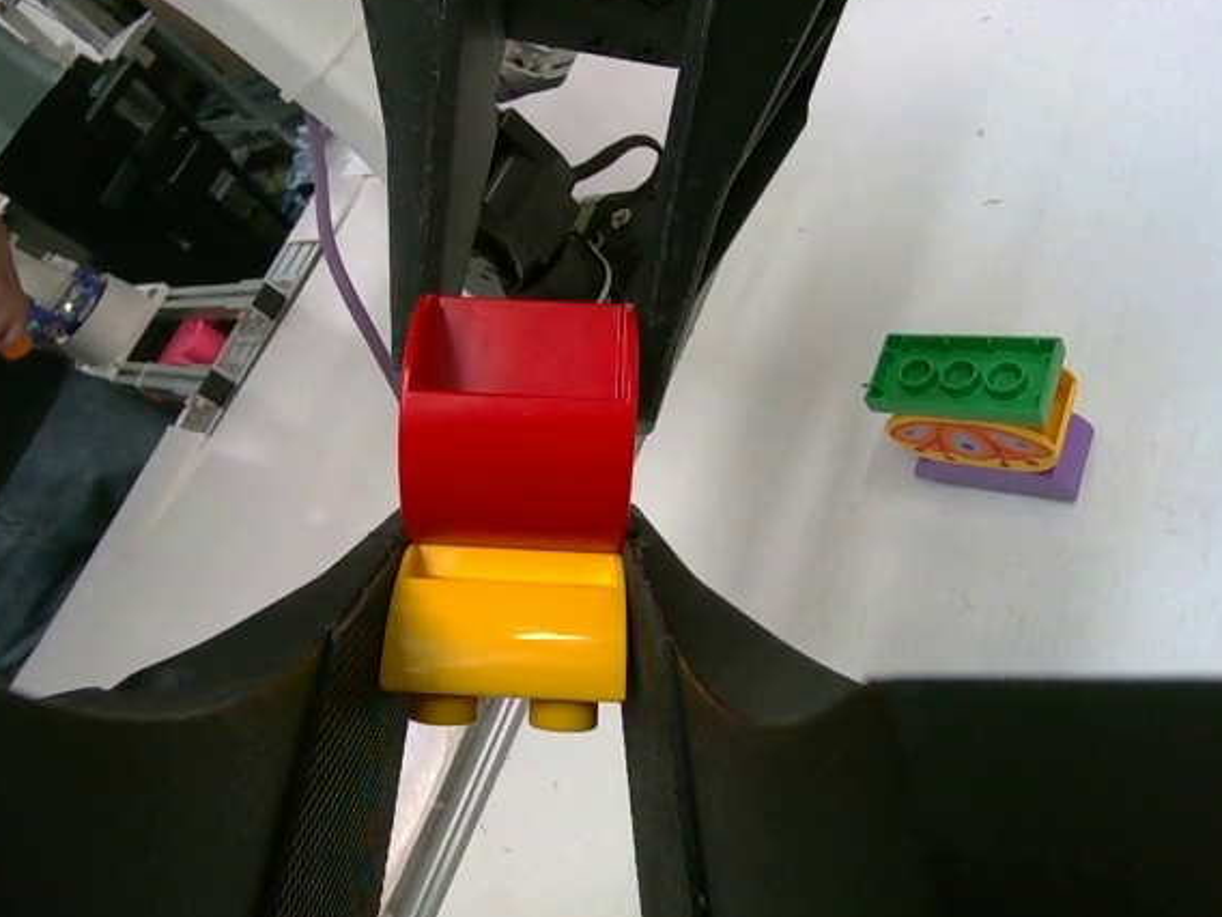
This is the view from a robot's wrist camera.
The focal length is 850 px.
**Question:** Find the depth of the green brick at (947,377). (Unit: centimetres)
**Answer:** The green brick at (947,377) sits 31.9 cm from the camera.

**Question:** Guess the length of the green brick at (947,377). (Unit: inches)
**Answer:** Lengthwise, the green brick at (947,377) comes in at around 2.6 in.

